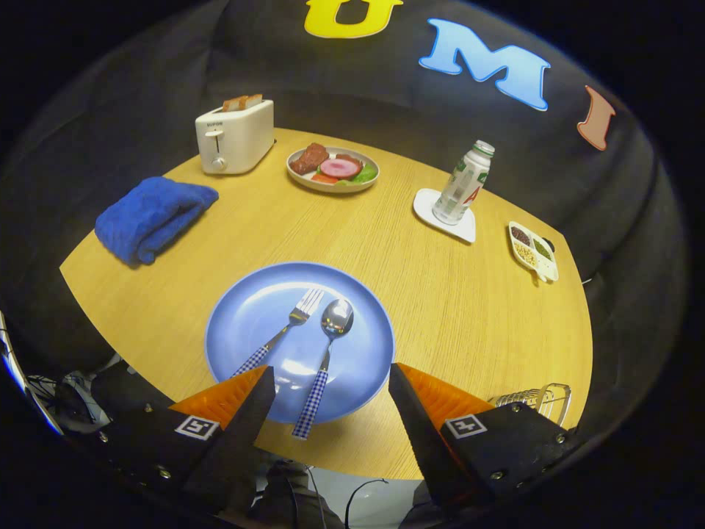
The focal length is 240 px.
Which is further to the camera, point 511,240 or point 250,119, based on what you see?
point 511,240

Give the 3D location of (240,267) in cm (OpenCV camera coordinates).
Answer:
(-14.6, 0.5, 28.6)

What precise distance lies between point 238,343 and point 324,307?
10.6cm

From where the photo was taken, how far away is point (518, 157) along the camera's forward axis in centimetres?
45.4

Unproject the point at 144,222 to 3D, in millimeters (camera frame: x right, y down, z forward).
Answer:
(-273, -65, 215)

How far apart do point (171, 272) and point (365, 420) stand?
32.3cm

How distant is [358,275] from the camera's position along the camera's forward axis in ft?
1.014

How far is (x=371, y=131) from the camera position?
1.844 feet

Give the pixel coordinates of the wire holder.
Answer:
[540, 400]

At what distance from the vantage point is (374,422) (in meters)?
0.182

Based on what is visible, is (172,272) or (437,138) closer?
(172,272)

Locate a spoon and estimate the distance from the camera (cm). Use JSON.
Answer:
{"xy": [328, 345], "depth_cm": 23.1}

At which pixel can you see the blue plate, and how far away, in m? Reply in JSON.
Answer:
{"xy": [242, 308], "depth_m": 0.235}

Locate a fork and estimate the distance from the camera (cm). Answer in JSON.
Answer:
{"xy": [286, 329], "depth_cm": 23.5}

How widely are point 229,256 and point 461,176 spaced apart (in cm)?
39.1

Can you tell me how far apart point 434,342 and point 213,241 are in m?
0.342

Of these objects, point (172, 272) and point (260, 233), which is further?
point (260, 233)

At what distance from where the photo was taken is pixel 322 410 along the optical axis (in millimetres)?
177

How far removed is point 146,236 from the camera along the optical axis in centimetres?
23.0

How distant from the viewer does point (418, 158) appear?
0.587 meters

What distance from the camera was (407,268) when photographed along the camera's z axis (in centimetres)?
33.2

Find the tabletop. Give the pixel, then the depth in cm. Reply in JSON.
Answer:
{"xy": [448, 294], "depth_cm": 31.2}
